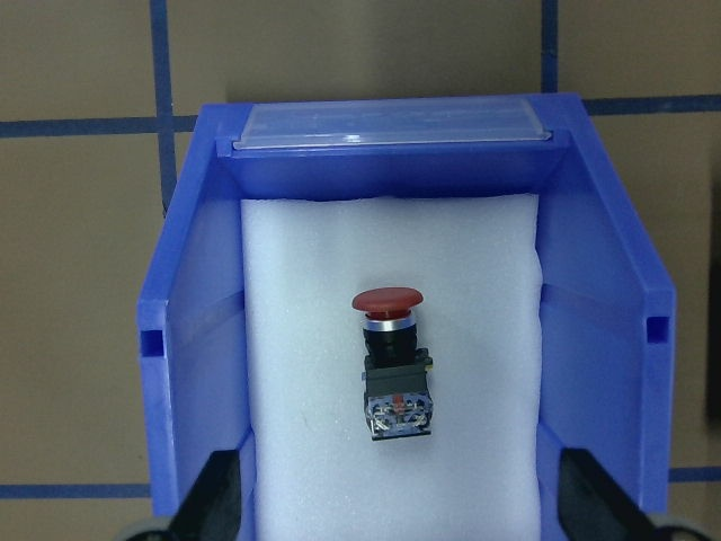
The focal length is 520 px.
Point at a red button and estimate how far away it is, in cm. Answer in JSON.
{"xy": [384, 303], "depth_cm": 27.1}
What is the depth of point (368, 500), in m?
0.318
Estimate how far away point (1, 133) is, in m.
0.325
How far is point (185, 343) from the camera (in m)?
0.219
